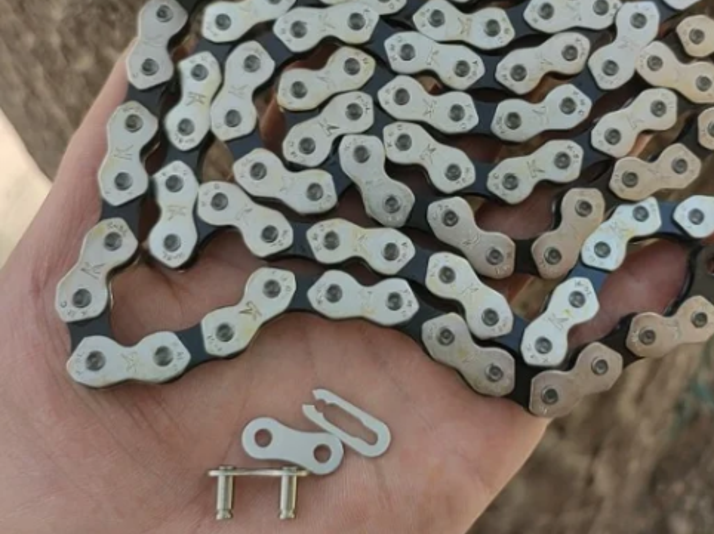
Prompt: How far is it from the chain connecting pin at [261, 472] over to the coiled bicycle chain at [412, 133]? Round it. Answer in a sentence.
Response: Measured point to point, the chain connecting pin at [261, 472] and the coiled bicycle chain at [412, 133] are 8 centimeters apart.

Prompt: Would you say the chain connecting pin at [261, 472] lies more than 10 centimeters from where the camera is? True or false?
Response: True

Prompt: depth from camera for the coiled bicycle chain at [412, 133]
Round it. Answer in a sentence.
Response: Along the camera's viewing axis, the coiled bicycle chain at [412, 133] is 32 centimeters out.

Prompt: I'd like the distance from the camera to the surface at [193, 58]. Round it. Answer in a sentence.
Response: The estimated depth of the surface at [193, 58] from the camera is 32 centimeters.

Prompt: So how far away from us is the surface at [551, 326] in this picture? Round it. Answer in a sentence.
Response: The estimated depth of the surface at [551, 326] from the camera is 31 centimeters.

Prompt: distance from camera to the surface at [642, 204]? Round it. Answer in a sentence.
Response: In camera coordinates, the surface at [642, 204] has a depth of 31 centimeters.

